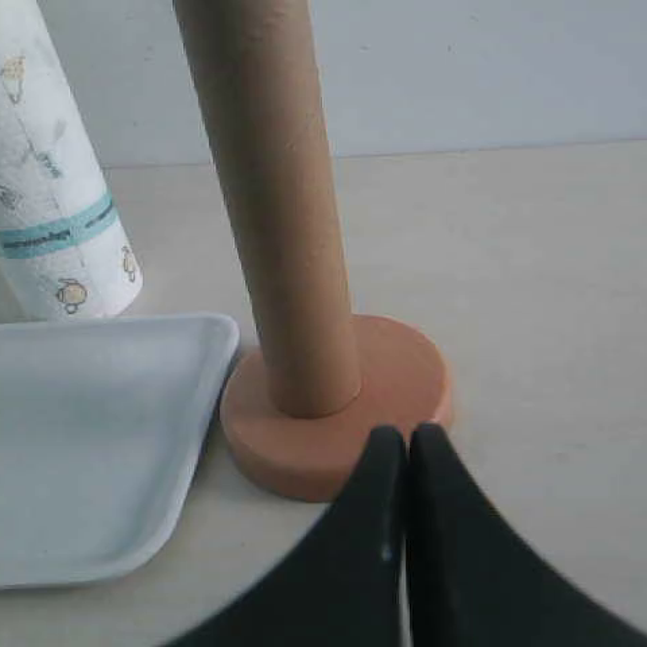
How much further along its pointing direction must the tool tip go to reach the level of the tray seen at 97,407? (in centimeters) 24.7 cm forward.
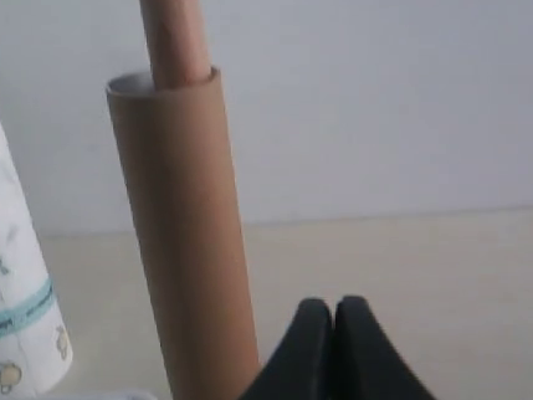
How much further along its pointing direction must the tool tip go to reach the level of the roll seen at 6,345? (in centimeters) 28.2 cm forward.
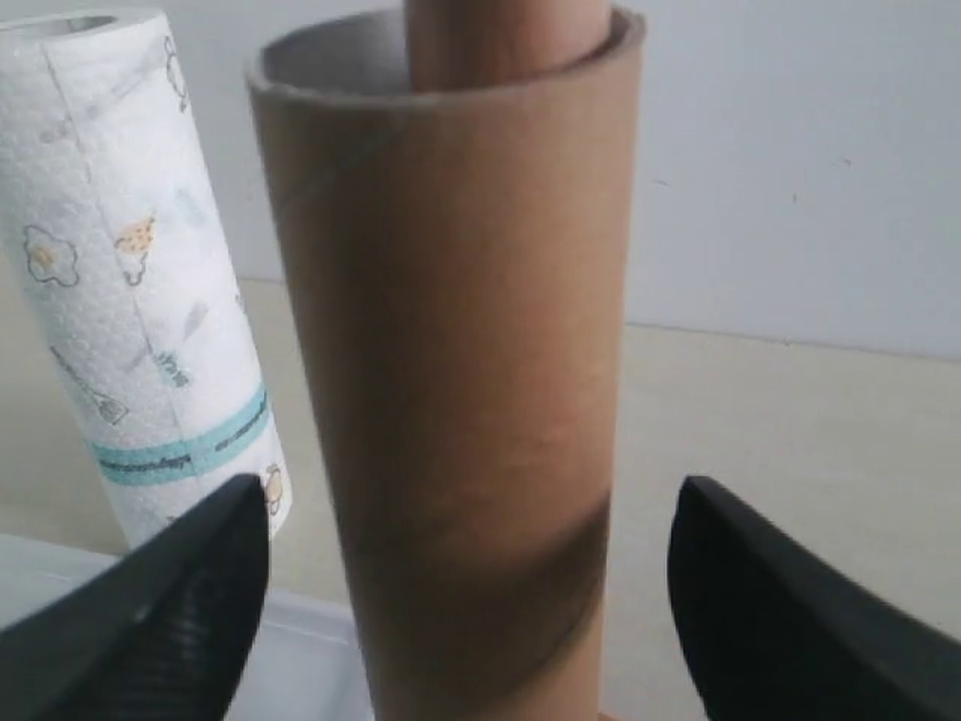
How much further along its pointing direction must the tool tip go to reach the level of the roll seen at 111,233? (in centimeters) 17.4 cm forward.
